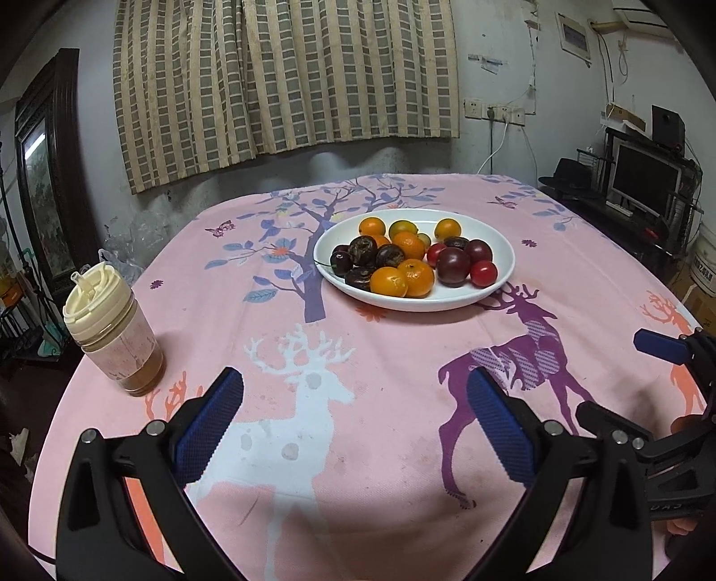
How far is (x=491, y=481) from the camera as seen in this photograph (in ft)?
0.447

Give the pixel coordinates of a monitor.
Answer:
(645, 178)

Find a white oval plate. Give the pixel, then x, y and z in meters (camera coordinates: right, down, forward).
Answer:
[500, 250], at (0.192, -0.058, 0.323)

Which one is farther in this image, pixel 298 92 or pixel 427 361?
pixel 298 92

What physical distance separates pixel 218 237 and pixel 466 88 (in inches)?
45.16

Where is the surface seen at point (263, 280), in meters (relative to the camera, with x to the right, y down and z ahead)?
(-0.121, -0.019, 0.353)

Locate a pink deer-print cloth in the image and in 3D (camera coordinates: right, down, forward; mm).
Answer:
(358, 357), at (3, 56, 239)

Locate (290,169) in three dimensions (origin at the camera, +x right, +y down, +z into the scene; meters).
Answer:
(-0.262, -0.513, 1.027)

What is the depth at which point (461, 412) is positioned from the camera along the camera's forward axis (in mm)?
184

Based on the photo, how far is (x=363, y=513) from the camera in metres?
0.132

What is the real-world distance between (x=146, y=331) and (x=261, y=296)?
5.85 inches

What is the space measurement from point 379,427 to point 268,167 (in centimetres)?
109.7

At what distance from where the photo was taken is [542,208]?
47.4cm

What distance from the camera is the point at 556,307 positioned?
25.7 centimetres

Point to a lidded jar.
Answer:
(114,330)

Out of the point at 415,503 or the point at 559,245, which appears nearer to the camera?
the point at 415,503

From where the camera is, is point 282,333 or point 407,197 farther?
point 407,197

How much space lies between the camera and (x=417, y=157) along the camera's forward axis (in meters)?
1.049

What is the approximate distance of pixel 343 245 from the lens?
356 mm

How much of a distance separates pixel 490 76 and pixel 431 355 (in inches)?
51.25

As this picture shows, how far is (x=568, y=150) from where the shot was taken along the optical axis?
38.50 inches
